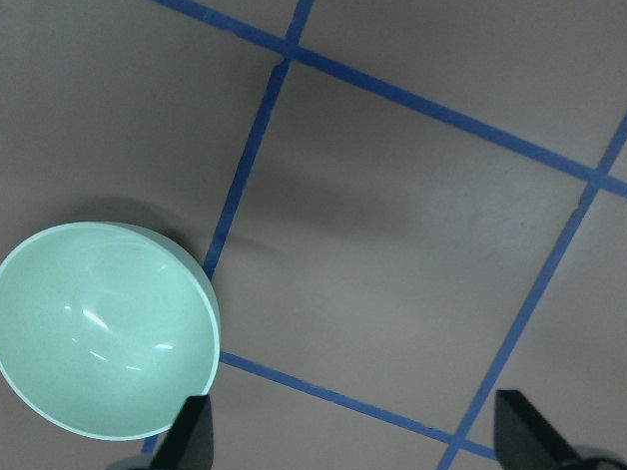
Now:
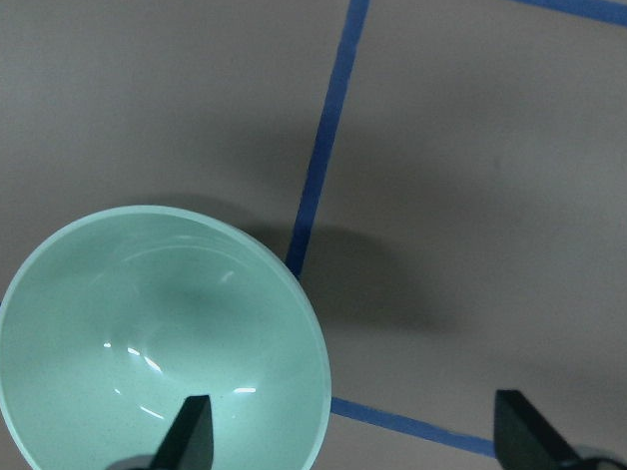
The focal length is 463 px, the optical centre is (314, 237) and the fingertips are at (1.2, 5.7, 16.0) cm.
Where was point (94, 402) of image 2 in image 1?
[55, 345]
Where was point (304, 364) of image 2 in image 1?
[204, 337]
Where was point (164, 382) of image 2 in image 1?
[108, 334]
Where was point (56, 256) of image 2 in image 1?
[33, 249]
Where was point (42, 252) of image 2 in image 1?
[24, 247]
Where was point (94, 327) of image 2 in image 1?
[58, 291]
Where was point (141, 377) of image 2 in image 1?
[91, 330]
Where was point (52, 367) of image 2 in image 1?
[26, 318]
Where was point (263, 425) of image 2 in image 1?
[175, 371]
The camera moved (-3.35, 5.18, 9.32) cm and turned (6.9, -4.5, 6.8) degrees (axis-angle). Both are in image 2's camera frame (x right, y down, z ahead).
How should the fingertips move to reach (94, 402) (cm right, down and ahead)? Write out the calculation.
In image 1: (55, 345)
Lens distortion: small
Without the rotation = (55, 345) rotated by (-6.9, 4.5, -6.8) degrees = (109, 428)
Shift in y = 428 - 402 = 26 px
Pixels from centre = 428 - 237 = 191 px
Depth = (focal length * move down - pixels from centre * move ahead) / shift = (463 * 5.18 - 191 * 9.32) / 26 = (2398.34 - 1780.12) / 26 = 618.22 / 26 = 23.8 cm
Right of the camera = (x - centre x) * depth / focal length = (94 - 314) * 23.8 / 463 = -11.3 cm
Down from the camera = (y - centre y) * depth / focal length = (402 - 237) * 23.8 / 463 = 8.5 cm
From the fingertips = (right, down, depth) - fingertips = (-11.3, 8.5, 23.8) - (1.2, 5.7, 16.0) = (-12.5, 2.8, 7.8) cm
Between the fingers? no
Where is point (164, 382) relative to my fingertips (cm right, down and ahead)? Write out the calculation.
In image 1: (108, 334)
Lens distortion: small
Without the rotation = (108, 334) rotated by (-6.9, 4.5, -6.8) degrees = (160, 412)
Shift in y = 412 - 382 = 30 px
Pixels from centre = 412 - 237 = 175 px
Depth = (focal length * move down - pixels from centre * move ahead) / shift = (463 * 5.18 - 175 * 9.32) / 30 = (2398.34 - 1631) / 30 = 767.34 / 30 = 25.6 cm
Right of the camera = (x - centre x) * depth / focal length = (164 - 314) * 25.6 / 463 = -8.3 cm
Down from the camera = (y - centre y) * depth / focal length = (382 - 237) * 25.6 / 463 = 8.0 cm
From the fingertips = (right, down, depth) - fingertips = (-8.3, 8.0, 25.6) - (1.2, 5.7, 16.0) = (-9.5, 2.3, 9.6) cm
Between the fingers? no
